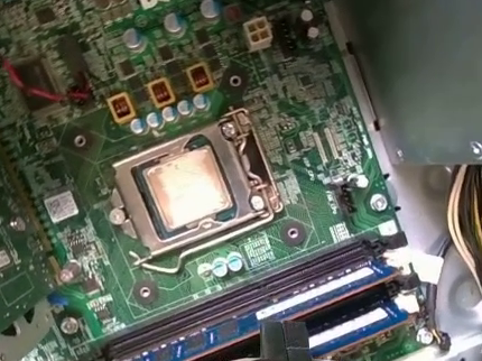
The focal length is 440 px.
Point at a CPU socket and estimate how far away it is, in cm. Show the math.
Location: (191, 193)
Opposite edges: (123, 227), (267, 164)
Size in the image = √((267 − 123)² + (227 − 164)²) = 157 px
Real size ≈ 7.2 cm
Depth = focal length × real size / size in the image = 440 × 7.2 / 157 = 20.2 cm
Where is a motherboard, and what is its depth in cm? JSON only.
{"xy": [136, 174], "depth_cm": 19.9}
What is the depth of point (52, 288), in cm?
18.6
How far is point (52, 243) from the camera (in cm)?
20.3
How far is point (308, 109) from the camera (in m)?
0.20
